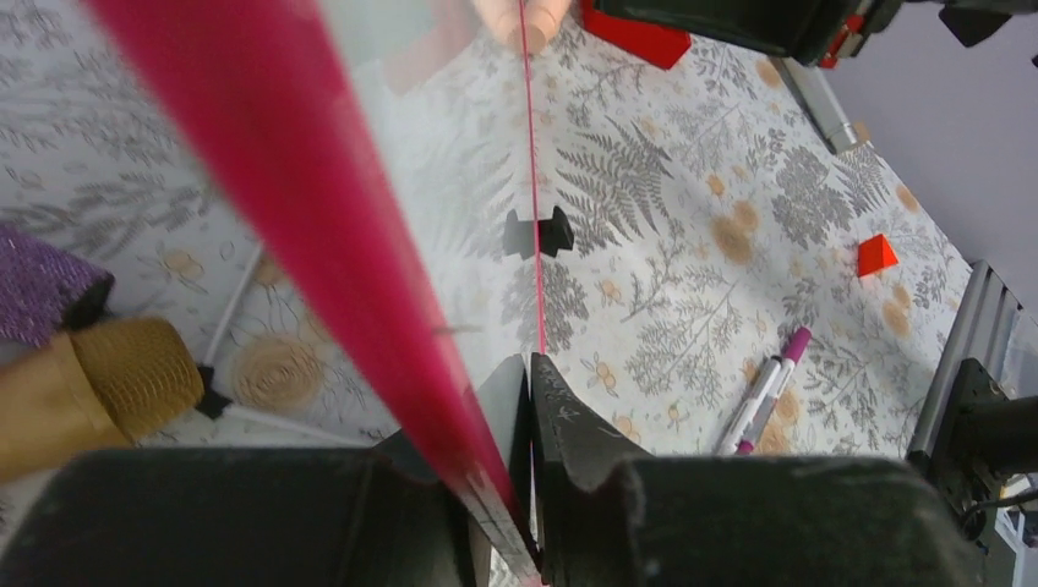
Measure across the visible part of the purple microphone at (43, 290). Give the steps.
Physical size ≈ 3.6 cm
Edge pixels: (26, 343), (58, 249)
Size in the image = sqrt((58 - 26)^2 + (343 - 249)^2) = 99 px
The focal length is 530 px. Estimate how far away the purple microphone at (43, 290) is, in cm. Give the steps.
Distance from the camera = focal length * physical size / size in the image = 530 * 3.6 / 99 = 19.3 cm
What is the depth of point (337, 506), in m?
0.035
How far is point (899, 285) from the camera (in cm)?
55.3
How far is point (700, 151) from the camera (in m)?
0.481
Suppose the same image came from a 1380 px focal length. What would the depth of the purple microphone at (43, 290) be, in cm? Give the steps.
Distance from the camera = focal length * physical size / size in the image = 1380 * 3.6 / 99 = 50.2 cm
